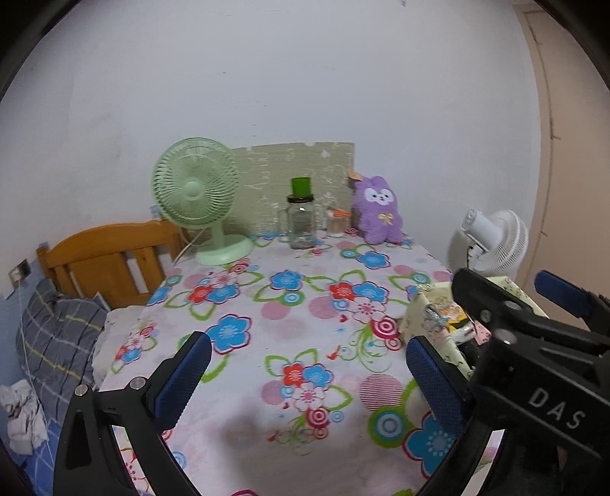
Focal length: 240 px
For the surface at [238, 394] and the surface at [386, 438], which is farther from the camera? Answer in a sentence.

Checking the surface at [238, 394] against the surface at [386, 438], the farther from the camera turns out to be the surface at [238, 394].

How far into the scene is the surface at [424, 152], counting from the camera? Answer in a sentence.

Relative to the camera, the surface at [424, 152] sits at a depth of 673 mm.

The surface at [256, 71] to the surface at [246, 202], how far? Answer in a sentence.

Taking depth into account, the surface at [256, 71] and the surface at [246, 202] are 427 mm apart.

